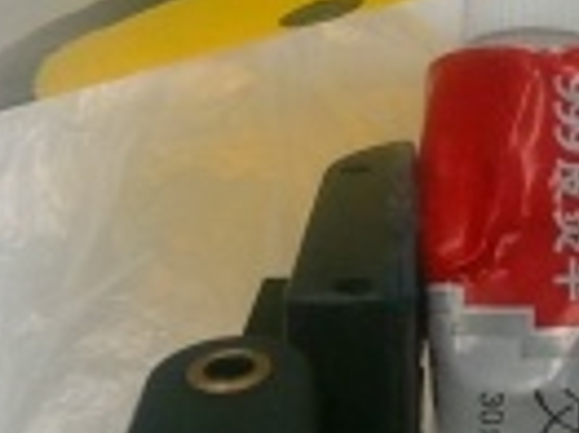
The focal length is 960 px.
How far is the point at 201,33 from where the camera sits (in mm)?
185

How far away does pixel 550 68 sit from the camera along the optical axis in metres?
0.084

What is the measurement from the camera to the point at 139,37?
18.3cm

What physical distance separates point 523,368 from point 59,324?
0.076 metres

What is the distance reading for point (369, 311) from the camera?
7.4 cm

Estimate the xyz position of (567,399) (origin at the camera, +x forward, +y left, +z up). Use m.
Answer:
(0.091, -0.027, -0.018)

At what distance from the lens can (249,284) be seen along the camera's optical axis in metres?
0.146

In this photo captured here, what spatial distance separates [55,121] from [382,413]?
4.34 inches

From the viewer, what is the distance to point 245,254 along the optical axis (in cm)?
15.0

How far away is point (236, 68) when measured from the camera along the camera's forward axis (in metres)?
0.180

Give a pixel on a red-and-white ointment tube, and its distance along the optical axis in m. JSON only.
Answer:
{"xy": [532, 174], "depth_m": 0.085}

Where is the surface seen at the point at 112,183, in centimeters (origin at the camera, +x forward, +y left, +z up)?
(16.2, 2.7, 0.5)

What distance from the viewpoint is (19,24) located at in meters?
0.186
